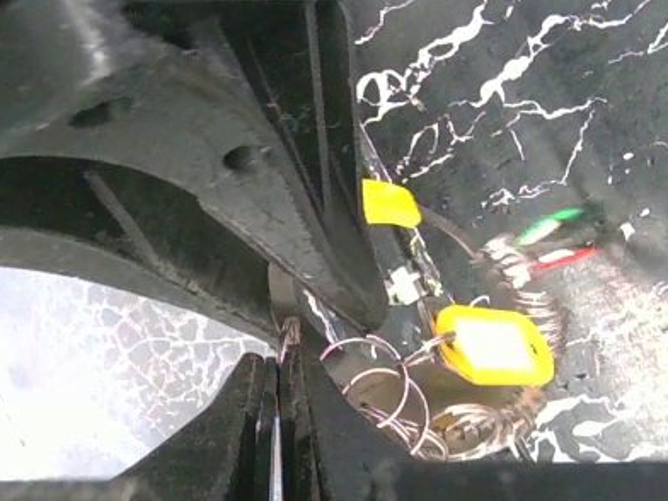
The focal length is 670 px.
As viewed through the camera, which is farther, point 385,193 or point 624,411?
point 624,411

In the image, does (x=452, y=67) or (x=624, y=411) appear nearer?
(x=624, y=411)

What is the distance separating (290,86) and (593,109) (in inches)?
9.10

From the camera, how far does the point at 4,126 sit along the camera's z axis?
0.071m

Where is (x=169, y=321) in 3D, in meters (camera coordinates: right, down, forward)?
(-0.128, 0.055, 0.513)

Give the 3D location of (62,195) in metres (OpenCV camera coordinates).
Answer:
(-0.049, -0.010, 0.118)

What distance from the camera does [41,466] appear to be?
64.8 centimetres

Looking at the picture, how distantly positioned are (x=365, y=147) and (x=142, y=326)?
251mm

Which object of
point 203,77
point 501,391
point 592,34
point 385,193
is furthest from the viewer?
point 592,34

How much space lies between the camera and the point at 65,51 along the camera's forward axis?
67 millimetres

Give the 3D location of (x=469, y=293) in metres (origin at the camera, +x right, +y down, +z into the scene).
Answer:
(0.073, 0.024, 0.368)

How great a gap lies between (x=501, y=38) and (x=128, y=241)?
0.271 m

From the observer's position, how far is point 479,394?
17.5 cm

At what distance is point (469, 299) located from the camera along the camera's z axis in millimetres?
368

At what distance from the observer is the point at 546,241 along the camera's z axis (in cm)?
34.2

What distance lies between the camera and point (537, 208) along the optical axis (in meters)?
0.343

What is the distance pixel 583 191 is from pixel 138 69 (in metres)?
0.296

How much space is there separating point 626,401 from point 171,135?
30.0 centimetres

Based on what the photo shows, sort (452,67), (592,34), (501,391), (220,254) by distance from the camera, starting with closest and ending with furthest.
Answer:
(220,254) → (501,391) → (592,34) → (452,67)

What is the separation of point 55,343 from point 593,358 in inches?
18.84

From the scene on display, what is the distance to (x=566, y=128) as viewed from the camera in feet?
1.091

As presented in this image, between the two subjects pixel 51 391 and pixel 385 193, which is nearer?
pixel 385 193

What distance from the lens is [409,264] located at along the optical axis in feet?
1.283
